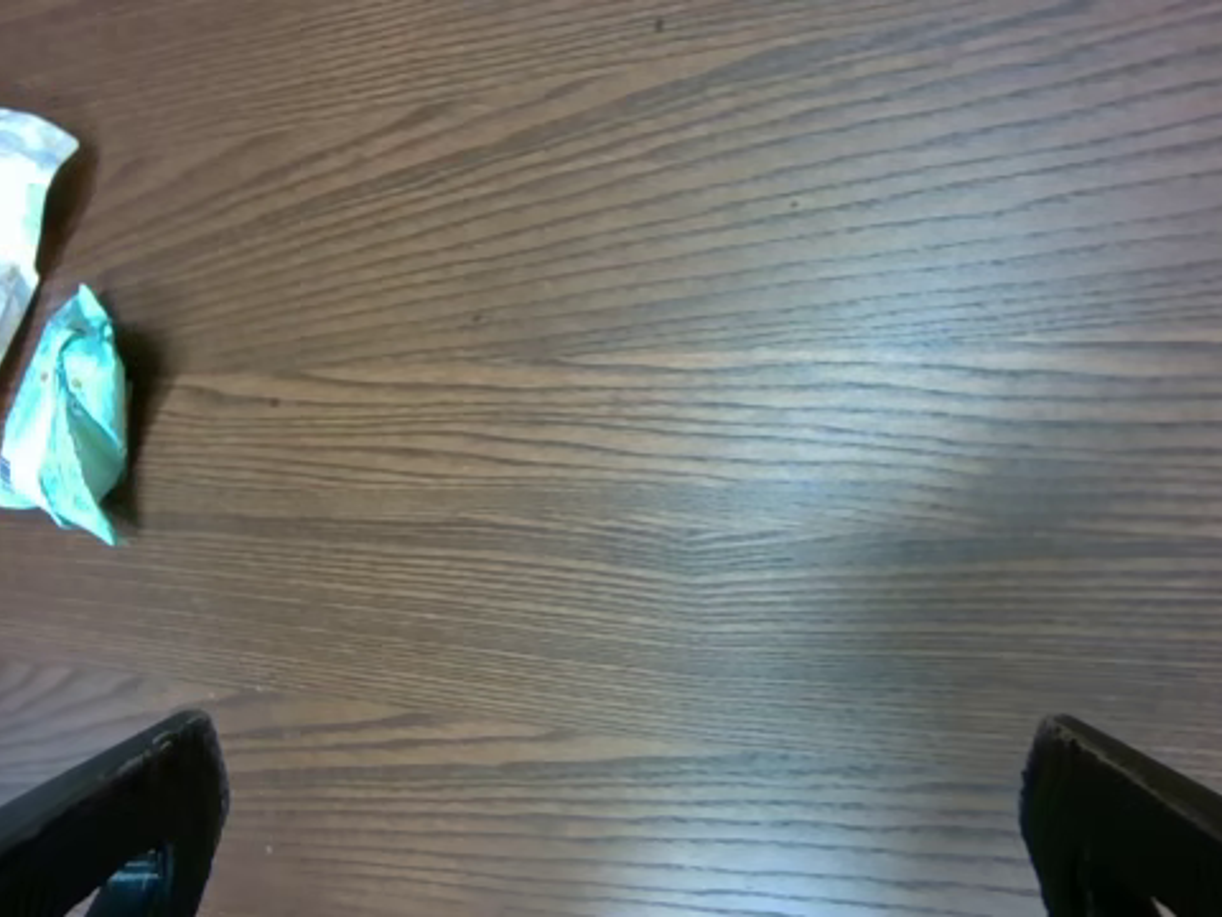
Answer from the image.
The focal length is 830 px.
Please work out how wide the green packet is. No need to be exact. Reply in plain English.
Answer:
To grasp the green packet, the gripper must open about 5 centimetres.
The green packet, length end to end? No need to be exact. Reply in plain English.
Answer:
The estimate for the length of the green packet is 11 centimetres.
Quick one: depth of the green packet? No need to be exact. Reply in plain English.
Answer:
The depth of the green packet is 41 centimetres.
